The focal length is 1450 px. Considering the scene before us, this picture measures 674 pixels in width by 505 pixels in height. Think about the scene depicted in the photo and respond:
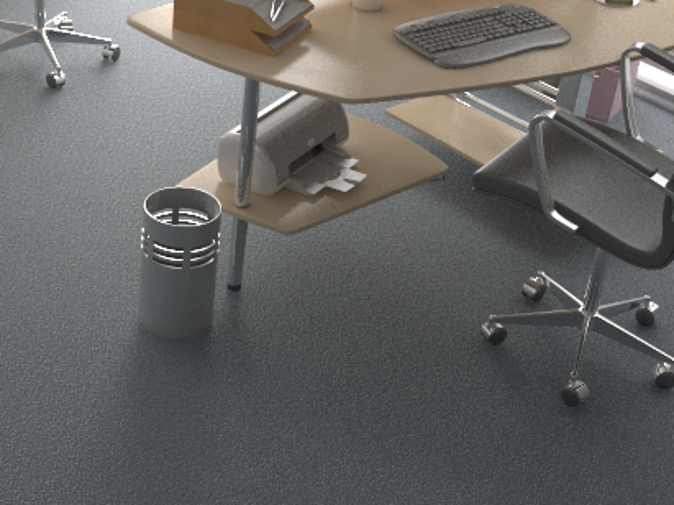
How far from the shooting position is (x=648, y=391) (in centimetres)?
402

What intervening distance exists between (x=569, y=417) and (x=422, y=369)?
404 mm

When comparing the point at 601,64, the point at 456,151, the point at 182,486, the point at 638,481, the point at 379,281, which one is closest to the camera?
the point at 182,486

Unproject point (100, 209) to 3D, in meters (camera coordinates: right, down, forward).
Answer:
(-0.74, -0.14, 4.50)

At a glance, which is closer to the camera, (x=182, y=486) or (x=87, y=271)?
(x=182, y=486)

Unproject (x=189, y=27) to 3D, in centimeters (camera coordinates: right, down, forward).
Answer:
(-40, -60, 390)

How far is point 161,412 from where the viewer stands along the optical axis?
12.1 ft

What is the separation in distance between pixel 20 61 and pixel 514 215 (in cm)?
192

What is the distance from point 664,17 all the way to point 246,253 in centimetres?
137

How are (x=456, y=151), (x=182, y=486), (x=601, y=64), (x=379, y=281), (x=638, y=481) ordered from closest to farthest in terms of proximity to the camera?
(x=182, y=486)
(x=638, y=481)
(x=601, y=64)
(x=379, y=281)
(x=456, y=151)

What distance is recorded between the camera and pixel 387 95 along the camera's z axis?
3706 millimetres

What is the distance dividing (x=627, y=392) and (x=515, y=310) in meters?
0.43

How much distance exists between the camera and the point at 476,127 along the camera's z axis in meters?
4.94

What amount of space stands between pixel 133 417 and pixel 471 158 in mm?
1618

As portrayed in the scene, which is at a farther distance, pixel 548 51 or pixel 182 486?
pixel 548 51

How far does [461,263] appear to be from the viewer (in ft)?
14.7

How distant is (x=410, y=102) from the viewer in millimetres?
5050

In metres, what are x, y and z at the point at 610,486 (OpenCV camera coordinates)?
(0.67, 0.58, 3.66)

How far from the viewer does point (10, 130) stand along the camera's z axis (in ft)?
16.0

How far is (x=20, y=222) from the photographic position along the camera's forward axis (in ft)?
14.4

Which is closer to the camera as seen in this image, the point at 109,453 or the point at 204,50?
the point at 109,453

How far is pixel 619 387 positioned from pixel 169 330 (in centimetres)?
122

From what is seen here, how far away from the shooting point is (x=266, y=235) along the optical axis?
14.7ft
